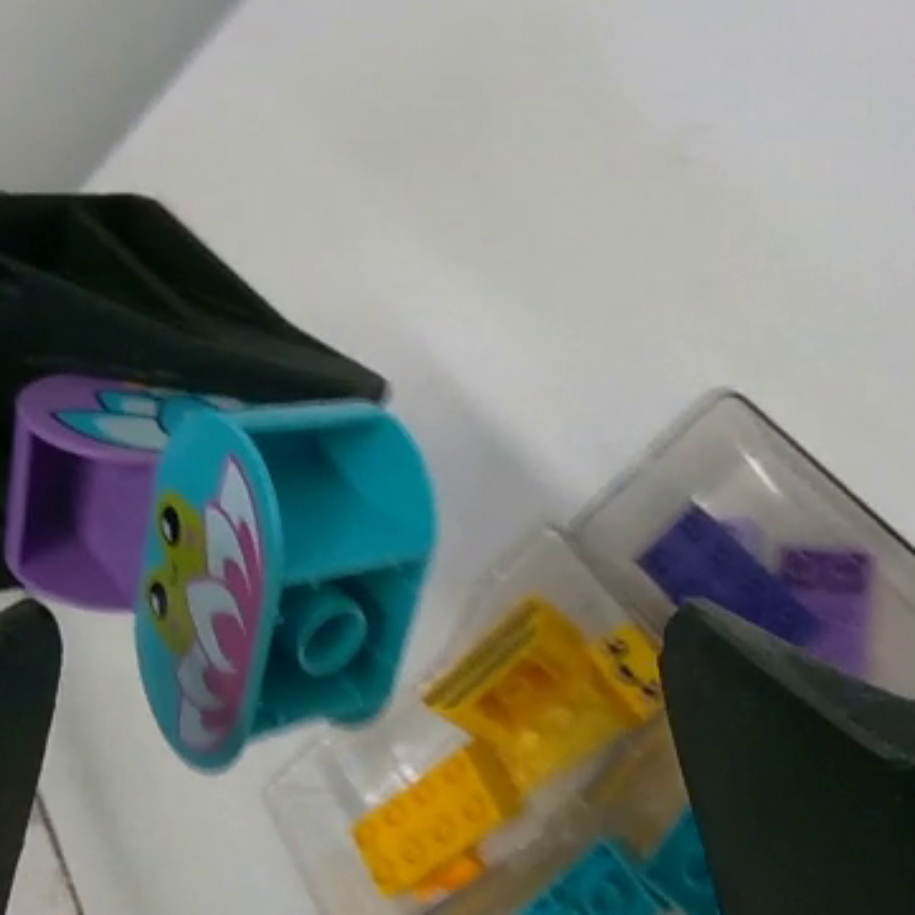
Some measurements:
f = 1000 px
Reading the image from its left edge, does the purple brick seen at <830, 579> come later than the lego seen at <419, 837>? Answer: yes
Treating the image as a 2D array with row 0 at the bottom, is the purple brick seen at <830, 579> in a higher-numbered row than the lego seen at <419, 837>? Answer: yes
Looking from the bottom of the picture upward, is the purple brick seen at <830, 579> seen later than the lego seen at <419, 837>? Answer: yes
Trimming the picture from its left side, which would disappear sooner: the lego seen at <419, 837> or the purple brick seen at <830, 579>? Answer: the lego
